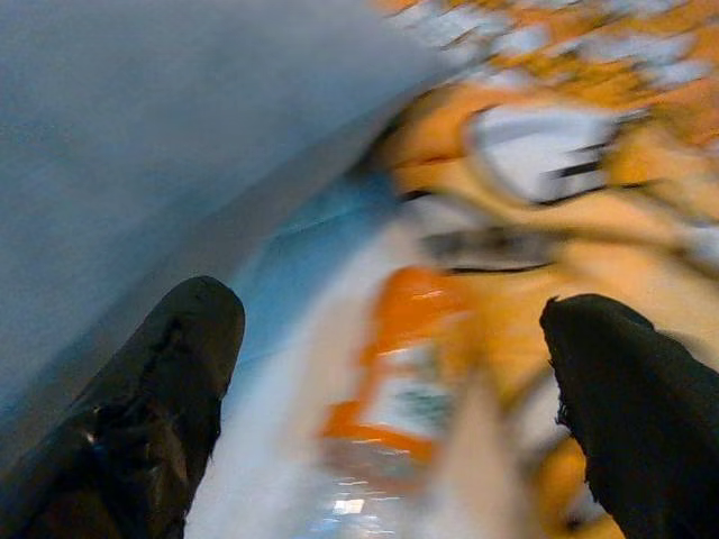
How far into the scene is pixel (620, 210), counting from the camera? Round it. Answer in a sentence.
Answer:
From the viewpoint of this photo, pixel (620, 210) is 9 inches away.
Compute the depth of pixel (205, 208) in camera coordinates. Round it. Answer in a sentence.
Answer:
From the viewpoint of this photo, pixel (205, 208) is 7 inches away.
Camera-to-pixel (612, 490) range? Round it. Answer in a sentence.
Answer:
Looking through the camera, pixel (612, 490) is about 3 inches away.
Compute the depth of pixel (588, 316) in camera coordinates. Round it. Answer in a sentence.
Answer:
Pixel (588, 316) appears at a camera distance of 3 inches.
